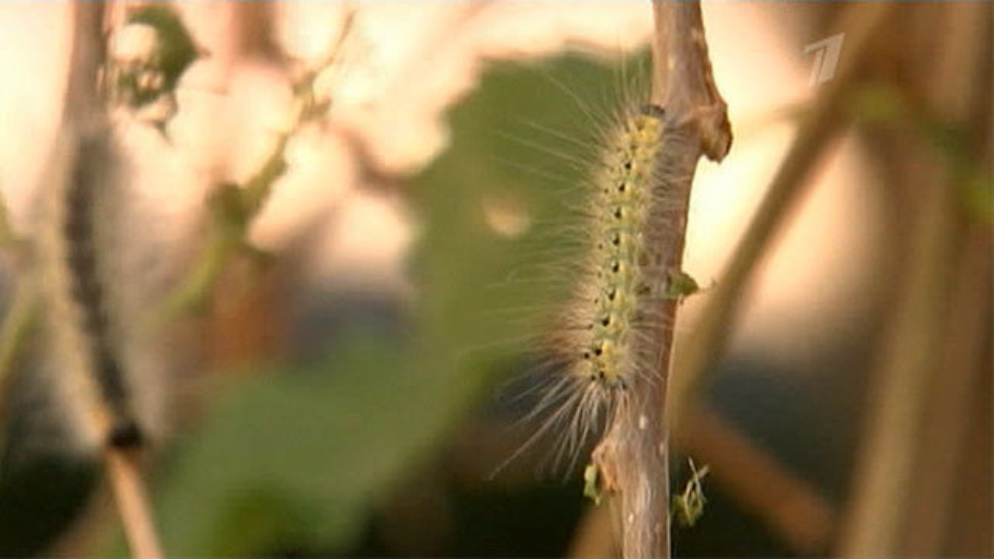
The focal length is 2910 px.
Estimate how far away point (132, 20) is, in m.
0.359
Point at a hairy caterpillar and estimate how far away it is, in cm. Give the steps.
Position in the image: (615, 283)
Endpoints: (572, 463), (656, 106)
Apparent span = √((656 - 572)² + (463 - 106)²) = 367 px
Physical span ≈ 3.5 cm
Depth = focal length × physical span / apparent span = 2910 × 3.5 / 367 = 27.8 cm
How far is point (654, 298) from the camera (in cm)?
27.1
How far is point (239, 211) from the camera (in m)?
0.368
